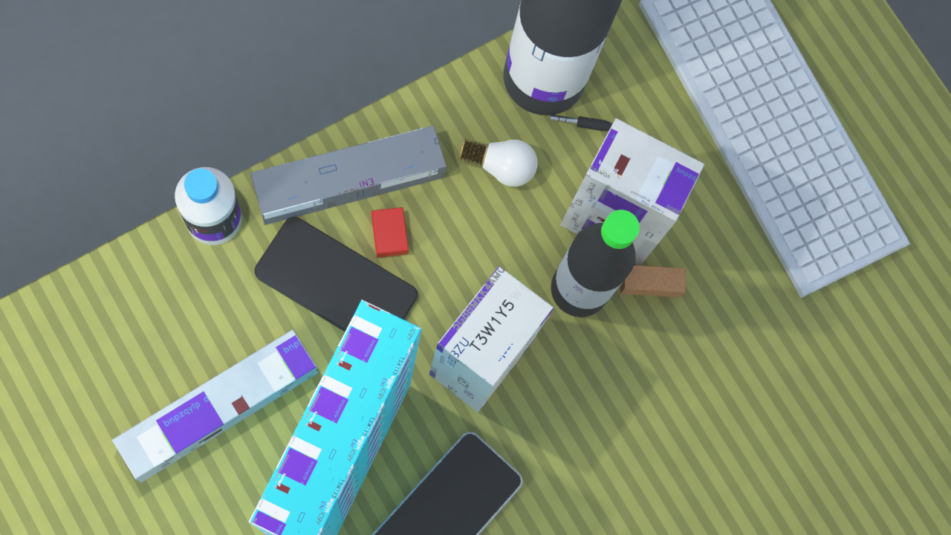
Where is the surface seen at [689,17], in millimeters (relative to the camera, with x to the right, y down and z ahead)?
(228, -266, 1431)

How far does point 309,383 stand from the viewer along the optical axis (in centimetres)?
132.2

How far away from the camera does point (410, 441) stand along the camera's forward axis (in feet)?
4.318

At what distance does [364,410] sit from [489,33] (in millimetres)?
1255

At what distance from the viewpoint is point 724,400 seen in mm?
1351

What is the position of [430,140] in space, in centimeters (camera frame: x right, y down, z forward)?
(-4.5, -12.8, 135.3)

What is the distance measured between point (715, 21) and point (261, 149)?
0.897 m

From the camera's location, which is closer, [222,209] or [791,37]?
[222,209]

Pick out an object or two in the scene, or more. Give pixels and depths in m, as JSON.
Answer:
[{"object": "bulb", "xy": [503, 160], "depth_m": 1.348}, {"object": "box", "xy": [215, 406], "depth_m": 1.272}]

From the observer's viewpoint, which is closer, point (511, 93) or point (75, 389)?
point (75, 389)

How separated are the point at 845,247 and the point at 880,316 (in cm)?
7.9

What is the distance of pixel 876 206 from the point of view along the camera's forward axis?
139.6 cm

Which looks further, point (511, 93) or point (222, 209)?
point (511, 93)

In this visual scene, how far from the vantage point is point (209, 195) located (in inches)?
48.90

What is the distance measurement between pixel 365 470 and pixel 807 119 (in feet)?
1.945

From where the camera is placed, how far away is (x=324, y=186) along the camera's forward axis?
1.333 meters

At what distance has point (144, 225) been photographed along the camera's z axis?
1347mm

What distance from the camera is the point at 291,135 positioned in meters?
2.114
